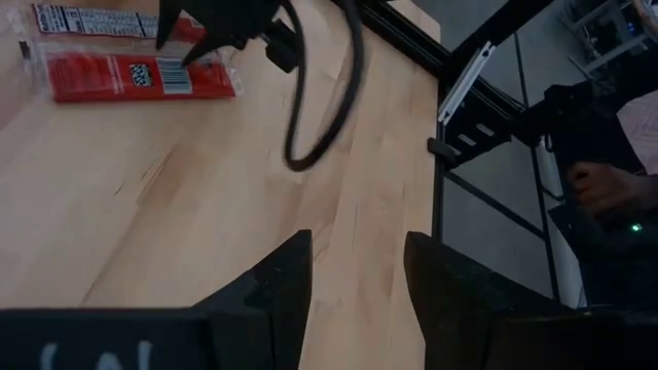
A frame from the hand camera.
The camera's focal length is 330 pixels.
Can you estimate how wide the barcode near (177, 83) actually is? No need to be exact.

1 in

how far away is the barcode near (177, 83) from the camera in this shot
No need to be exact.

13 in

